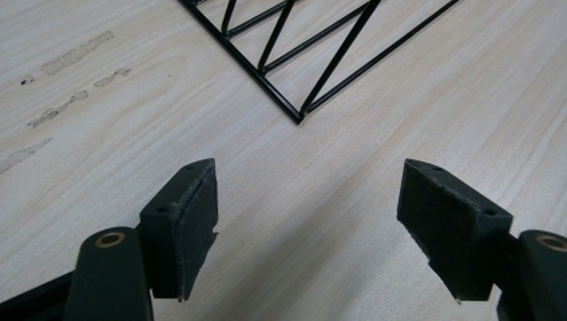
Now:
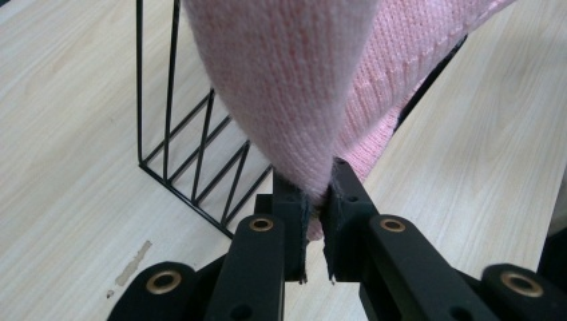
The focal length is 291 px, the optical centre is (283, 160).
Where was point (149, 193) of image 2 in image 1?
out of view
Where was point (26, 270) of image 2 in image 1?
out of view
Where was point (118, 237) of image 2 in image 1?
[67, 18]
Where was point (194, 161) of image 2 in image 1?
out of view
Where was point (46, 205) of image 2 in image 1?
out of view
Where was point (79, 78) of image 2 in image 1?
out of view
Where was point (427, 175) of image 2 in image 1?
[531, 59]
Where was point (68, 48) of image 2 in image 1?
out of view
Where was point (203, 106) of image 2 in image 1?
out of view
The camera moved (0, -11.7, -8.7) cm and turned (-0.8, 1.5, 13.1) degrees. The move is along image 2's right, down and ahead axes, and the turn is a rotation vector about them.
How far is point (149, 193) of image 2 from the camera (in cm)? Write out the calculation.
Same point in image 1: out of view, so can't triangulate
Depth ~ 25.9 cm
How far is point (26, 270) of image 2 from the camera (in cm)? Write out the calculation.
Same point in image 1: out of view, so can't triangulate
Depth ~ 23.3 cm
